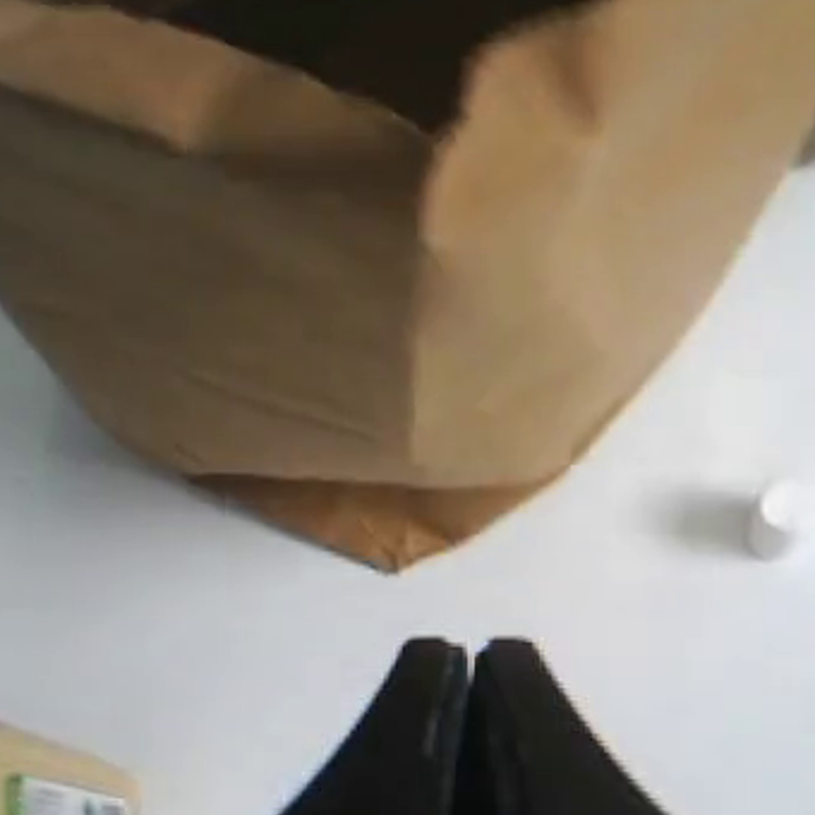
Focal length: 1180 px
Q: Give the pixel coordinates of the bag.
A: <286, 286>
